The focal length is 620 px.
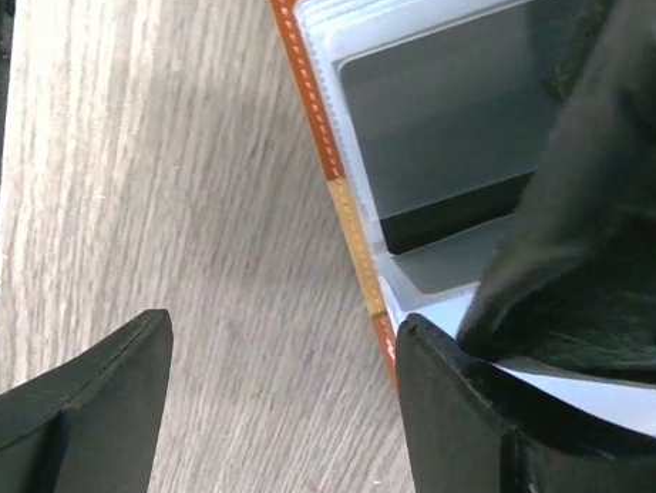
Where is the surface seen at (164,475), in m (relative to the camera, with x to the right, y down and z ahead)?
(-0.056, 0.078, 0.207)

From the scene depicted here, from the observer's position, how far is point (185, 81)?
0.485 feet

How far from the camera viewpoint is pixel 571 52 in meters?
0.134

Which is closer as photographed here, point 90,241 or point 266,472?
point 90,241

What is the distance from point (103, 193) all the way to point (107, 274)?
25 millimetres

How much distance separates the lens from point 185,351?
0.603 feet

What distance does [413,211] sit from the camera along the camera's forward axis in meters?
0.155

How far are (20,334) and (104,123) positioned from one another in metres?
0.071

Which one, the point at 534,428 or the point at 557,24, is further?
the point at 557,24

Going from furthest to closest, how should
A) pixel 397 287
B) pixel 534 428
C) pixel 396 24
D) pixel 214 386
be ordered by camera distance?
pixel 214 386, pixel 397 287, pixel 396 24, pixel 534 428

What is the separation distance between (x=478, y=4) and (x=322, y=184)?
58mm

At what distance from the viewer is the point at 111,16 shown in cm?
13.9

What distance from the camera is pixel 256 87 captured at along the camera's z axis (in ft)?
0.493

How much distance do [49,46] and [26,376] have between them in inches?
3.95

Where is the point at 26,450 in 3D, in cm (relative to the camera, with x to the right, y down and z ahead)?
(-3.5, 2.3, 6.8)

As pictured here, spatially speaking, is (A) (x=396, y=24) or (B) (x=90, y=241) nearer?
(A) (x=396, y=24)

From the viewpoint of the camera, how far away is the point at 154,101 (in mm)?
149

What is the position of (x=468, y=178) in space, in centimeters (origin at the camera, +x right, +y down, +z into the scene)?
(3.4, -1.6, 15.2)

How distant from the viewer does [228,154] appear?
6.19 inches

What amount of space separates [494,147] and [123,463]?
106mm

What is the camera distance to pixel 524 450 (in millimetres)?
70

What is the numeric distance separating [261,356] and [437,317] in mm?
61

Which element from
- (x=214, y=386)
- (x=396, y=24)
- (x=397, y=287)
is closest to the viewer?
(x=396, y=24)
